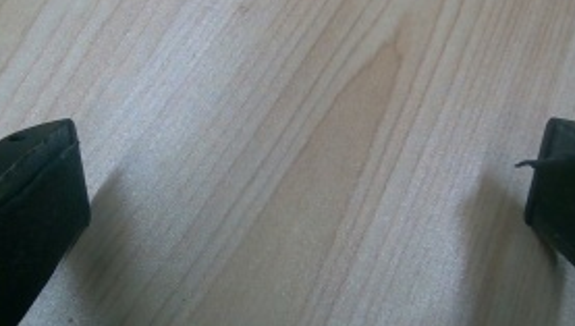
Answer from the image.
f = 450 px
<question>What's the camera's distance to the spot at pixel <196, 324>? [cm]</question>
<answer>8.8</answer>
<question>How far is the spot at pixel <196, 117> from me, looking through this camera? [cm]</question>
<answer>10.3</answer>
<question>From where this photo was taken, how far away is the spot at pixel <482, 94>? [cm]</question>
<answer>10.8</answer>
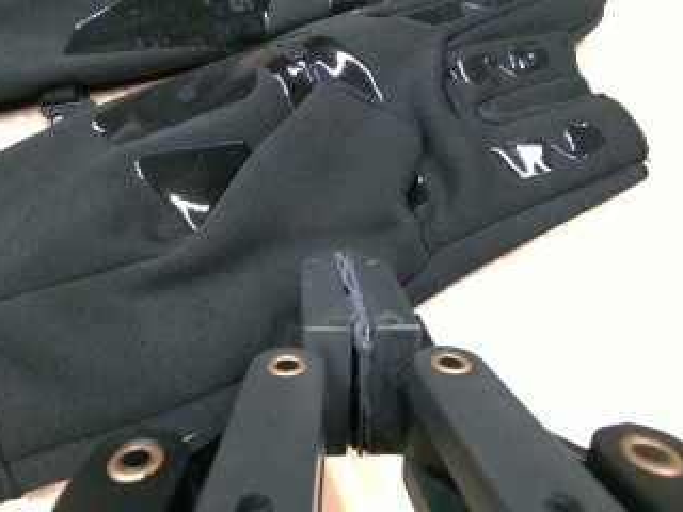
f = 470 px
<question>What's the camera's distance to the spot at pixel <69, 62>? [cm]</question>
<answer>14.9</answer>
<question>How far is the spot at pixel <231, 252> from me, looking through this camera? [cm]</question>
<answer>11.4</answer>
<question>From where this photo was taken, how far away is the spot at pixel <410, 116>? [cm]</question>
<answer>14.2</answer>
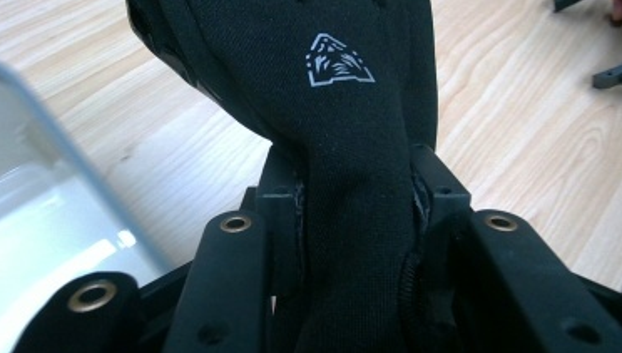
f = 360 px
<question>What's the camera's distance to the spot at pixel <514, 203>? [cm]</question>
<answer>26.8</answer>
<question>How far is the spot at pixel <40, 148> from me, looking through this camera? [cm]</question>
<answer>23.4</answer>
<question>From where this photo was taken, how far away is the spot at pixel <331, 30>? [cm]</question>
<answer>9.7</answer>
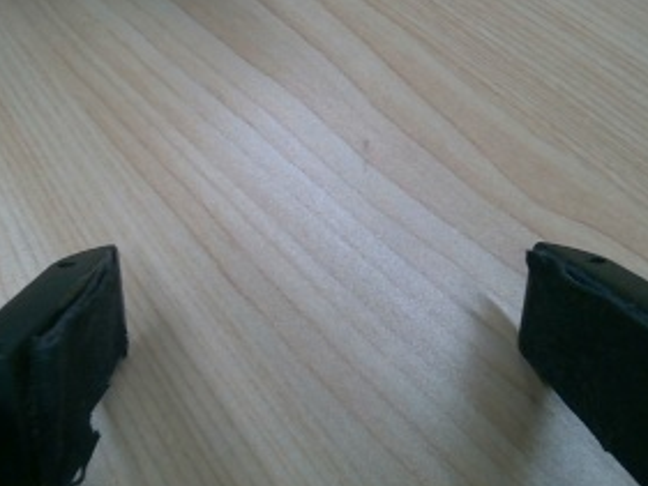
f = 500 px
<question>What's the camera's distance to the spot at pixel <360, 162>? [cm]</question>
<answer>12.5</answer>
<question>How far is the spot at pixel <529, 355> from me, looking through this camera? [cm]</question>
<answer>10.4</answer>
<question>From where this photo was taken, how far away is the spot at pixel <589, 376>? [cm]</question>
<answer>7.6</answer>
